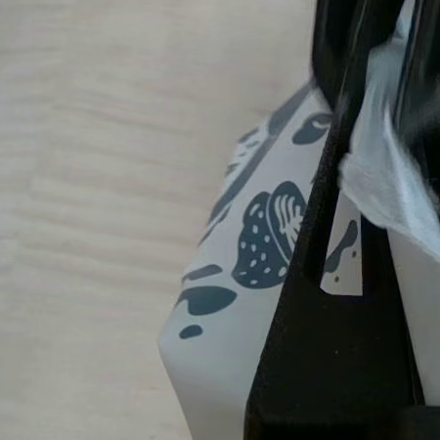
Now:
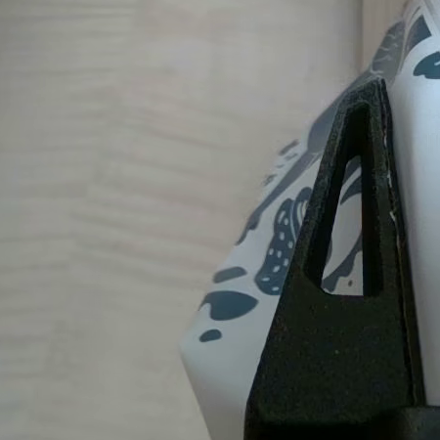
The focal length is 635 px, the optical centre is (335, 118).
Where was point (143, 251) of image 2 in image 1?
[95, 251]
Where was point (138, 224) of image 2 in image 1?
[89, 220]
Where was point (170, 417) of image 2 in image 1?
[129, 435]
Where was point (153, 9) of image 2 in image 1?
out of view
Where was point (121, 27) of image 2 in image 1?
[67, 0]
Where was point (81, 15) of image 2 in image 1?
out of view
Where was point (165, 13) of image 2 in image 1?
out of view
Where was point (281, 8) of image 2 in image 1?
out of view
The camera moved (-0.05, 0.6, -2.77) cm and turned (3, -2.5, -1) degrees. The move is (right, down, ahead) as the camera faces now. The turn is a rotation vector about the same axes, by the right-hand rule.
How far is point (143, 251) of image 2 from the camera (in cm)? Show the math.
Same point in image 1: (95, 251)
Lens distortion: small
Without the rotation = (95, 251) rotated by (-3, 2.5, 1) degrees = (121, 280)
Disparity in y = 280 - 251 = 29 px
Pixels from centre = 280 - 118 = 162 px
Depth = (focal length · move down - pixels from centre · move ahead) / disparity = (635 · 0.6 - 162 · (-2.77)) / 29 = (381 - (-448.74)) / 29 = 829.74 / 29 = 28.6 cm
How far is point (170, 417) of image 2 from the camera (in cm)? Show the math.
Same point in image 1: (129, 435)
Lens distortion: too large to triangulate
Estimated depth ≈ 25.2 cm
